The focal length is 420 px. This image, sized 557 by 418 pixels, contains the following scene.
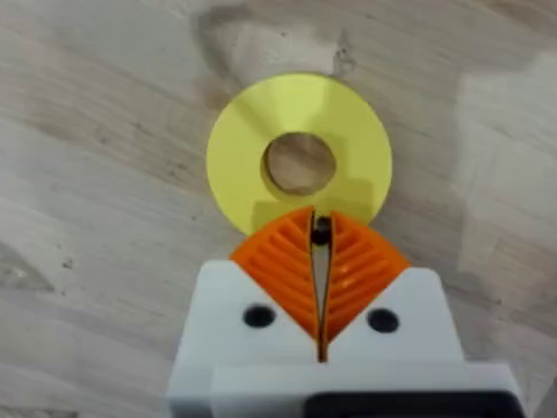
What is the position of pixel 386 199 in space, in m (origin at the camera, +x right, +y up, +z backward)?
(0.058, 0.005, -0.222)

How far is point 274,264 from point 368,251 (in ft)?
0.123

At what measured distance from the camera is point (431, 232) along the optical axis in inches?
8.90

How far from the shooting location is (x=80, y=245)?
9.86 inches

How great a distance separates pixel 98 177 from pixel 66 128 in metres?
0.029

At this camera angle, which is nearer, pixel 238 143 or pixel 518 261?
pixel 238 143

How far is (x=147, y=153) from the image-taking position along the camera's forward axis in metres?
0.227

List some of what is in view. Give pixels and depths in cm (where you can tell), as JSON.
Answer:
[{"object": "small dark screw", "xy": [320, 230]}, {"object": "yellow spool", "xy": [299, 163], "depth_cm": 21.7}]

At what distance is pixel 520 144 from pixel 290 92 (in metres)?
0.118

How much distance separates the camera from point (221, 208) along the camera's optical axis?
8.53 inches

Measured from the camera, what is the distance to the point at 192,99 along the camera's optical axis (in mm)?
214

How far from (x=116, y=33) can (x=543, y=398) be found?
0.322 metres

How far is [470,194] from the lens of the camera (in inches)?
8.52

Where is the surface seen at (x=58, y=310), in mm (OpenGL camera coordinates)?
(-133, -62, -268)

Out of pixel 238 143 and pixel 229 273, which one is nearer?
pixel 229 273

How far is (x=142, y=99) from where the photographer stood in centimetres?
21.7

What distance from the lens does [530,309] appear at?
9.30 inches

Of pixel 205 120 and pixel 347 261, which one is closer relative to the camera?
pixel 347 261
